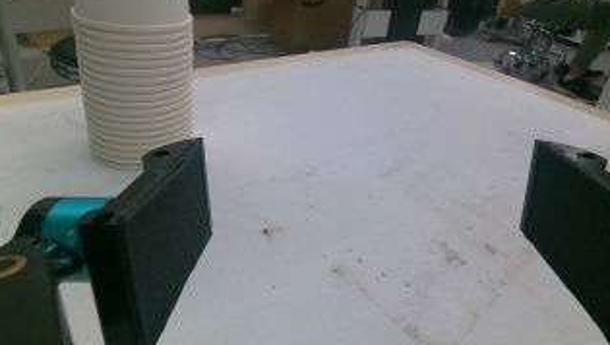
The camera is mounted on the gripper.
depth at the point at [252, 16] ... 2.839 meters.
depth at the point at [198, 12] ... 2.662 meters.
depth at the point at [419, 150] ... 0.377 meters.
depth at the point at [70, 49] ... 1.088 meters.
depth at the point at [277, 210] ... 0.277 meters.
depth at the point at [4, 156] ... 0.293 meters.
